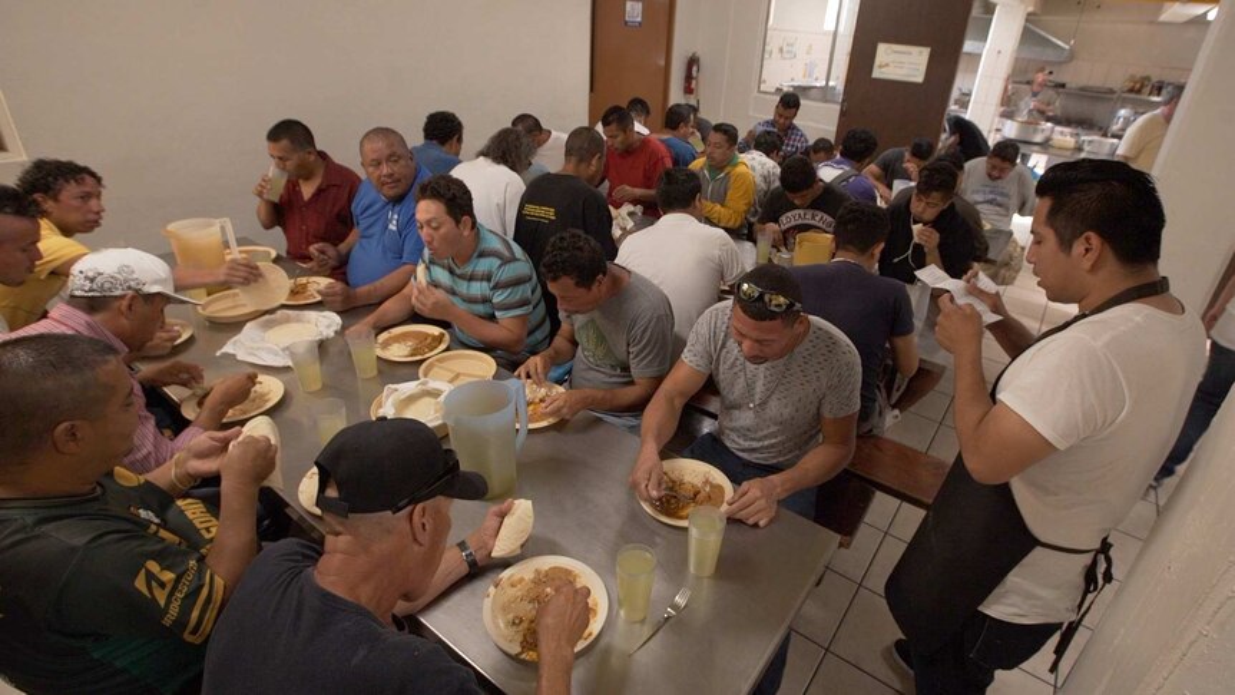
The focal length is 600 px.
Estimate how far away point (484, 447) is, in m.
1.65
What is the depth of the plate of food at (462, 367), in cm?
232.2
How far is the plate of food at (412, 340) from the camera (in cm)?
249.8
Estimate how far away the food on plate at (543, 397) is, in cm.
214.0
